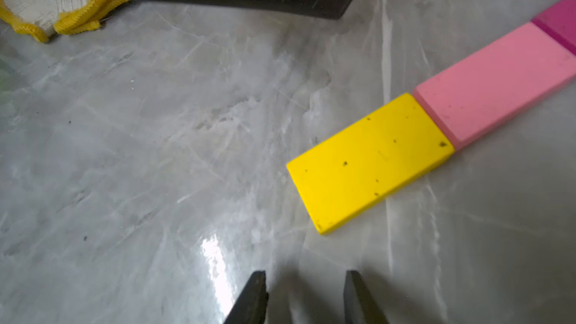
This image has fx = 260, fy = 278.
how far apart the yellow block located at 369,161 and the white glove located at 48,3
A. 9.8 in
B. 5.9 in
A. 9.8 in
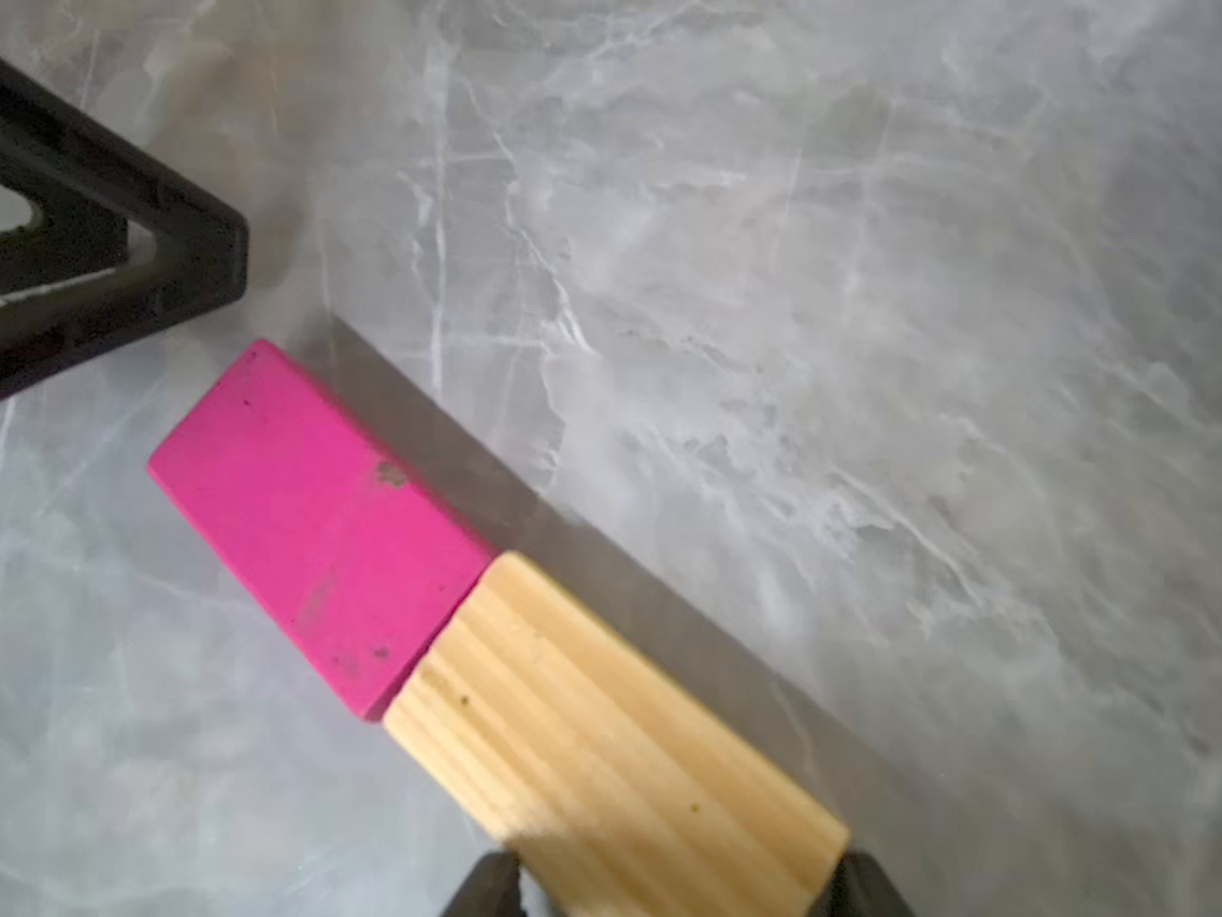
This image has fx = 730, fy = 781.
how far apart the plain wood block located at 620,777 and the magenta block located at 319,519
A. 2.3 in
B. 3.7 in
A. 2.3 in
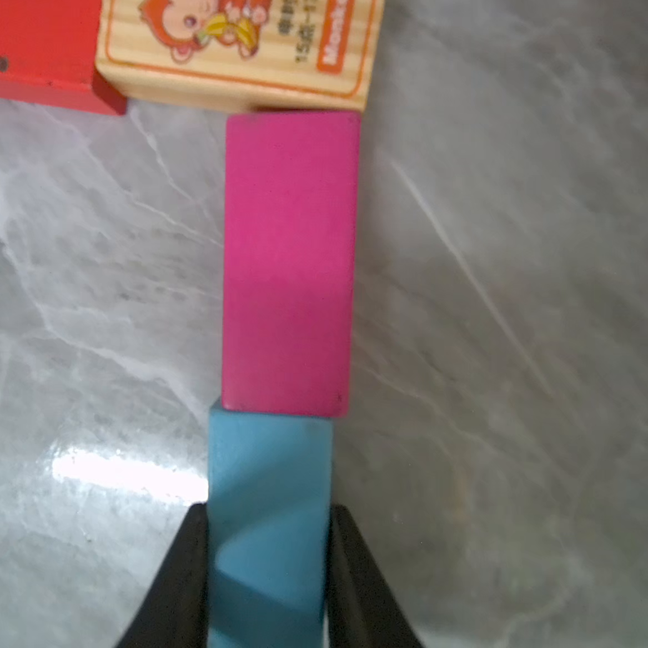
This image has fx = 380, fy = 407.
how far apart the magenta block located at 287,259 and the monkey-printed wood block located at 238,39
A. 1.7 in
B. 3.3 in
A. 1.7 in
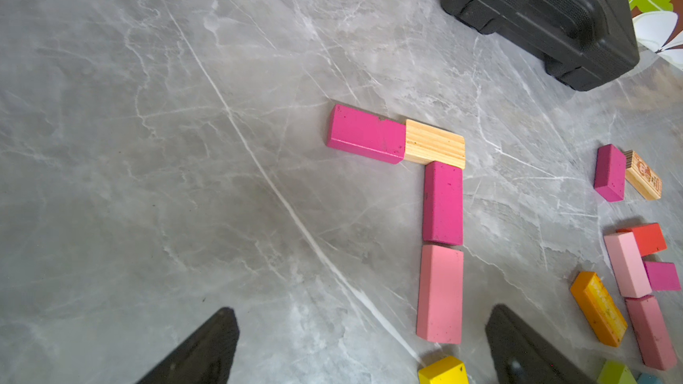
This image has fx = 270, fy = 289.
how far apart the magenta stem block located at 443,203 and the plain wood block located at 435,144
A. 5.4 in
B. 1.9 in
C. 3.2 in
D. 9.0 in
B. 1.9 in
